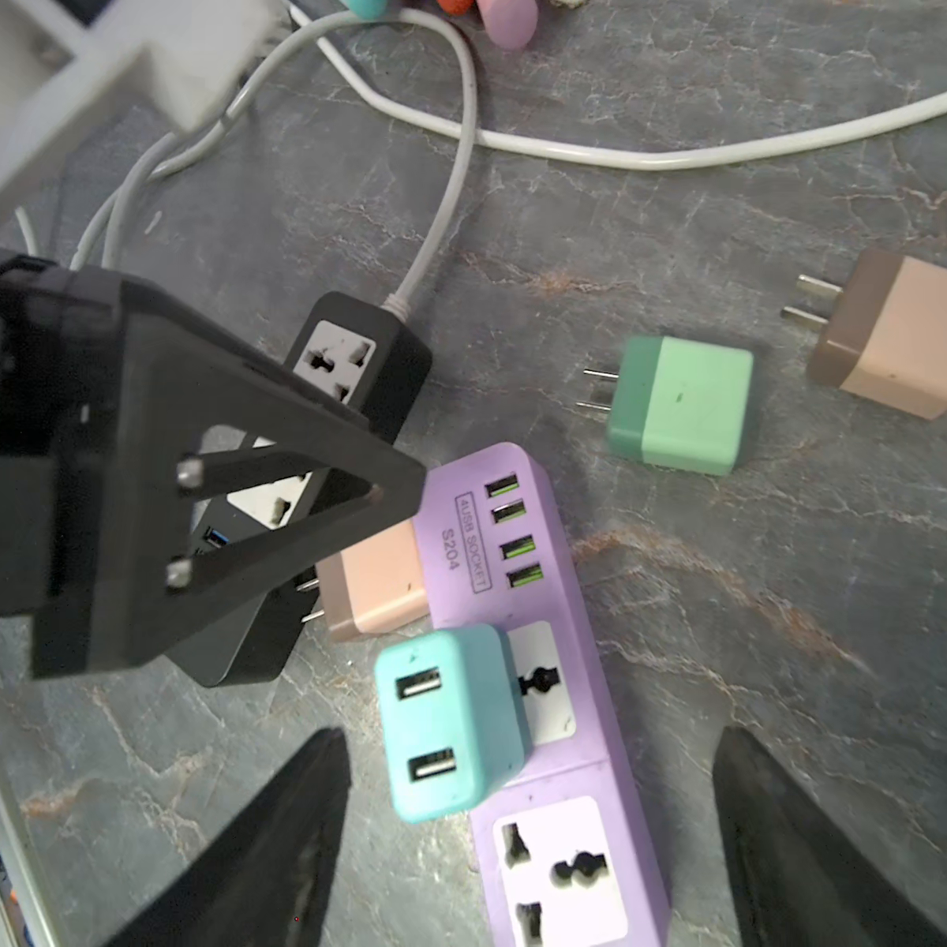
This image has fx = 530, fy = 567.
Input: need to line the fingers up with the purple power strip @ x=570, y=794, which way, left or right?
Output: right
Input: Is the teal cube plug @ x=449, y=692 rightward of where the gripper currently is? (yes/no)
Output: No
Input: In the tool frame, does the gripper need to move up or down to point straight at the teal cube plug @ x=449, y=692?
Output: down
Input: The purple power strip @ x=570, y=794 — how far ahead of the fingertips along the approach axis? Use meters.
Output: 0.041
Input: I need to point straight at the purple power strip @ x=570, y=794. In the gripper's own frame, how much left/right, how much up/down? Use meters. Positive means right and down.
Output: (0.015, 0.072)
